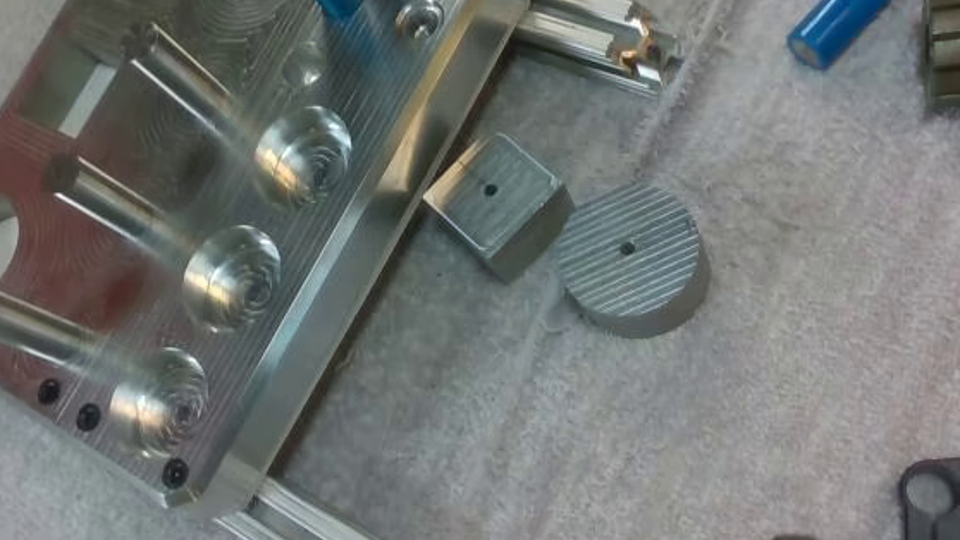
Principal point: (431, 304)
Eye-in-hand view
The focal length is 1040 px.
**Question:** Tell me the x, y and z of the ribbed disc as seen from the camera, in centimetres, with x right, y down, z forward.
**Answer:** (7.0, -1.7, 36.3)

